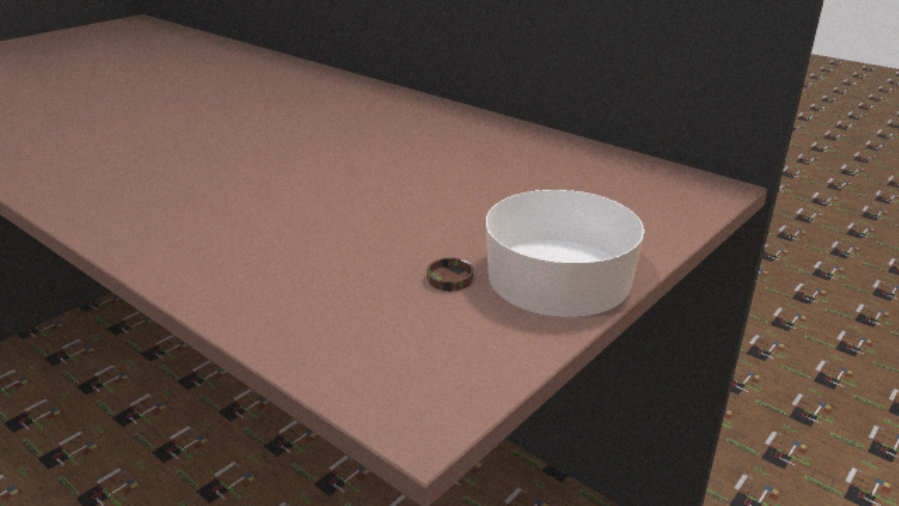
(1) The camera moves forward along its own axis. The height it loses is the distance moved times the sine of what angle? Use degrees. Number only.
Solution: 30
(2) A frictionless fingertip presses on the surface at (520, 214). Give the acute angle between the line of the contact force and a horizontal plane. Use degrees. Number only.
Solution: 4
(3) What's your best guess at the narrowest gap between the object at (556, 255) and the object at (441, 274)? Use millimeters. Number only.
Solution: 18
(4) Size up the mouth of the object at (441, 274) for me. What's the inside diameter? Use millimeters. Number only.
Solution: 51
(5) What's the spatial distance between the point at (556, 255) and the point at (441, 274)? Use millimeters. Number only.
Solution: 157
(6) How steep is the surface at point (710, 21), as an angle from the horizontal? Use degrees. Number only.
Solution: 90
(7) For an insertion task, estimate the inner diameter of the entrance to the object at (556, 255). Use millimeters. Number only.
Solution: 184
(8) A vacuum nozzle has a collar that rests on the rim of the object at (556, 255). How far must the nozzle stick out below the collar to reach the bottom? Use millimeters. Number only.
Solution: 72
